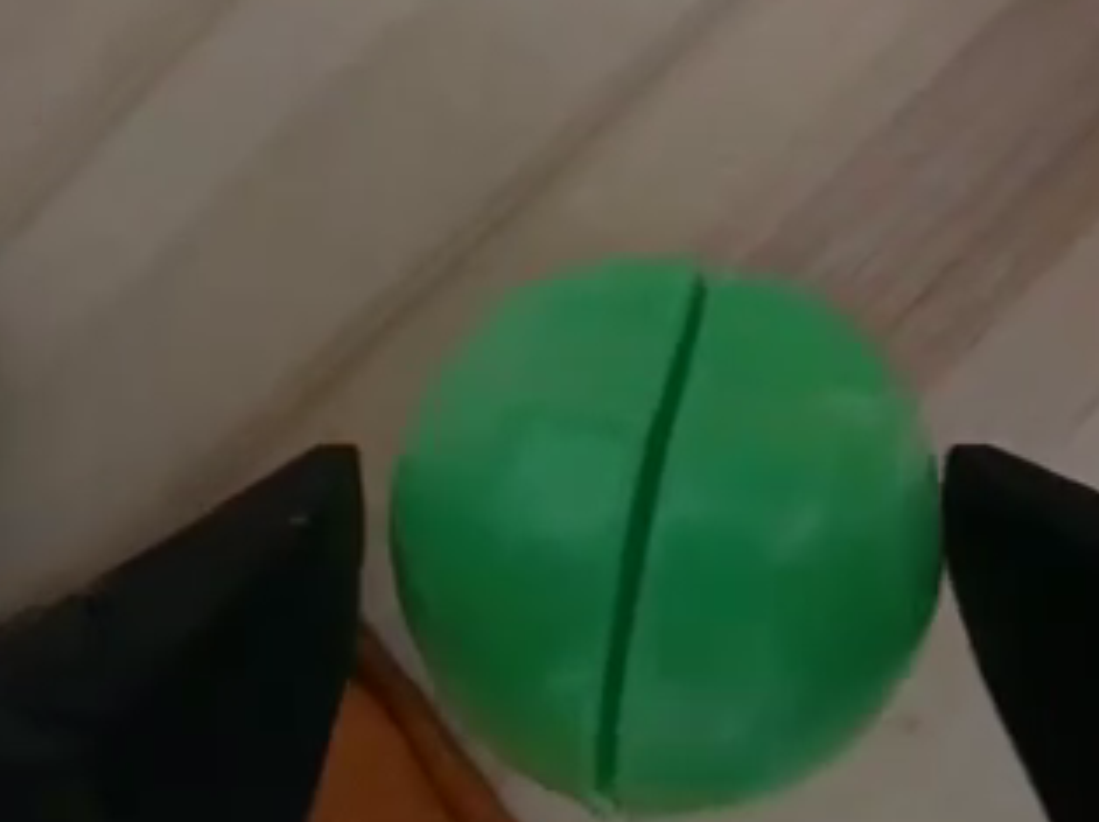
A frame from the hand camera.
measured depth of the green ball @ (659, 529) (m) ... 0.09
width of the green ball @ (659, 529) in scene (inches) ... 2
